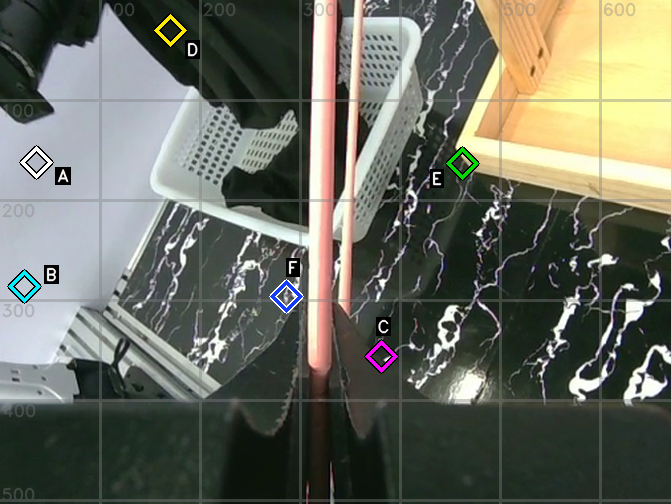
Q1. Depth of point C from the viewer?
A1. Around 21.4 inches.

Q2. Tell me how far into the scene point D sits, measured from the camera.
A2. Around 17.7 inches.

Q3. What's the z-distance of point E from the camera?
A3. Around 22.4 inches.

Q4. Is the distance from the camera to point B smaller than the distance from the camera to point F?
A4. No.

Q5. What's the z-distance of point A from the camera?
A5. Around 30.2 inches.

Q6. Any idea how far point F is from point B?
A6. Around 18.4 inches.

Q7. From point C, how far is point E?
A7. Around 8.9 inches.

